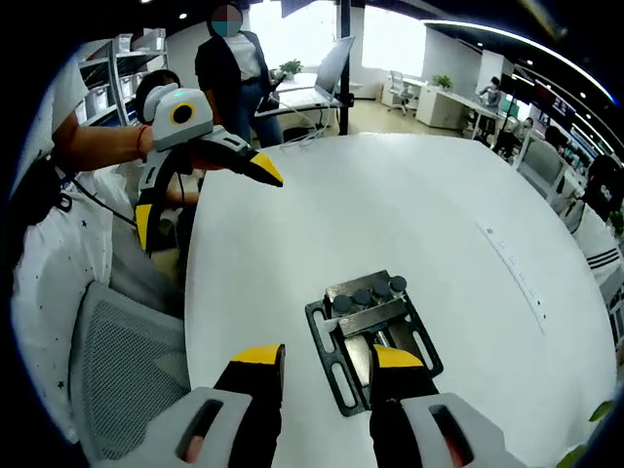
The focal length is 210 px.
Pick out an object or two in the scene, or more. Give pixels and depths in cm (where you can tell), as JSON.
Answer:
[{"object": "person", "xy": [232, 68]}, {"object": "grey mesh chair", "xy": [127, 390]}, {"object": "vise", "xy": [375, 327], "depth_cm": 20.6}]

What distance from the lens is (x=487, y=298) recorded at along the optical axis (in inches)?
9.95

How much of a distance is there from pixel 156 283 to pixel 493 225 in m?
0.717

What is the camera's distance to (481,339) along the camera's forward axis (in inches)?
8.44

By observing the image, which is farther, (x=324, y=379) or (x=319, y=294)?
(x=319, y=294)

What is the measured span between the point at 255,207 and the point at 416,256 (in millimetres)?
308

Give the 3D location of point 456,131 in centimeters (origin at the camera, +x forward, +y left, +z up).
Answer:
(298.8, -268.7, 232.5)

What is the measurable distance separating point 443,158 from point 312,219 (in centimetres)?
50.0

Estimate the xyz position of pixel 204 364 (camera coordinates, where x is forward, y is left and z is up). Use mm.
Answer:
(208, 154, -153)

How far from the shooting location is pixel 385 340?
198mm

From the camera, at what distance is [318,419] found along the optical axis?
0.569 feet

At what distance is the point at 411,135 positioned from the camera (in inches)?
25.28

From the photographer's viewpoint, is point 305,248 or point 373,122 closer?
point 305,248

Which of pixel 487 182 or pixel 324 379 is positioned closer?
pixel 324 379

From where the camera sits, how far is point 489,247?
31.9 centimetres

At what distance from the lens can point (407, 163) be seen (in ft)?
1.622

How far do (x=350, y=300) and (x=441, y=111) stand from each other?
4.010 meters

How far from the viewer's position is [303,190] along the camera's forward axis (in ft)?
1.358
